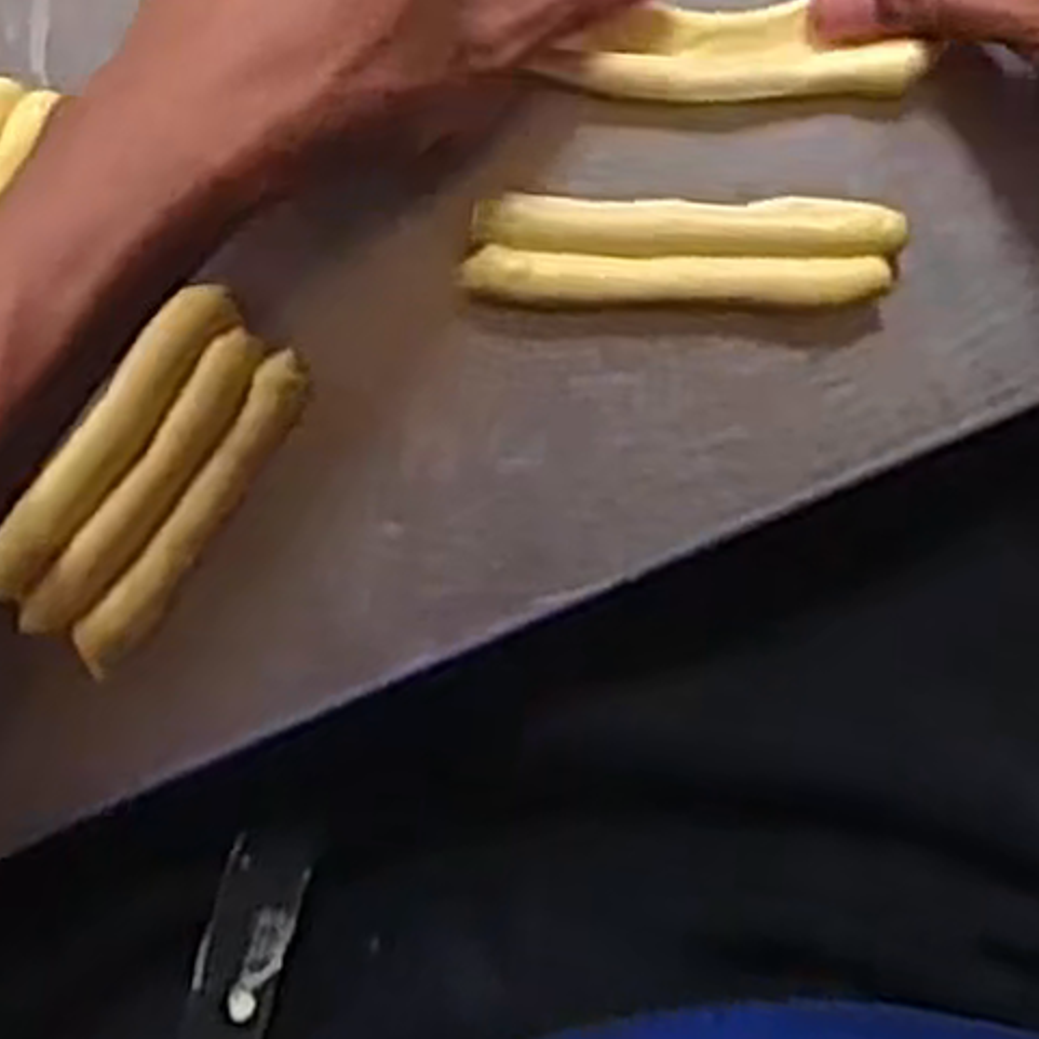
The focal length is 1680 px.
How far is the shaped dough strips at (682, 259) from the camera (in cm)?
43.0
